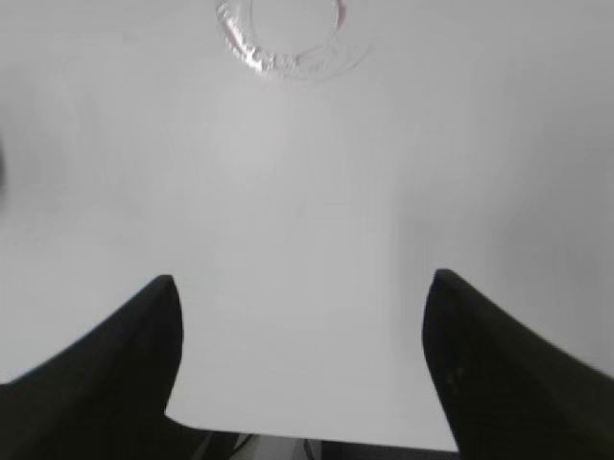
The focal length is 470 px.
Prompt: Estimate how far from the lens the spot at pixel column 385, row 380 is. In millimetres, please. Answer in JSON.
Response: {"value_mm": 341}

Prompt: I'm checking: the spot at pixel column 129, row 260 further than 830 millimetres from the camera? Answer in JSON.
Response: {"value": false}

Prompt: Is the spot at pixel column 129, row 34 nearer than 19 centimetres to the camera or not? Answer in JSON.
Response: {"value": false}

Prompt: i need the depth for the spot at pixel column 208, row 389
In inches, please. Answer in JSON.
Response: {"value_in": 14.3}

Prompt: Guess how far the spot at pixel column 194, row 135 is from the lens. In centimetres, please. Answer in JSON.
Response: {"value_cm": 32.8}

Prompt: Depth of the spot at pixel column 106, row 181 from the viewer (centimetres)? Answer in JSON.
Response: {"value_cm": 34.3}

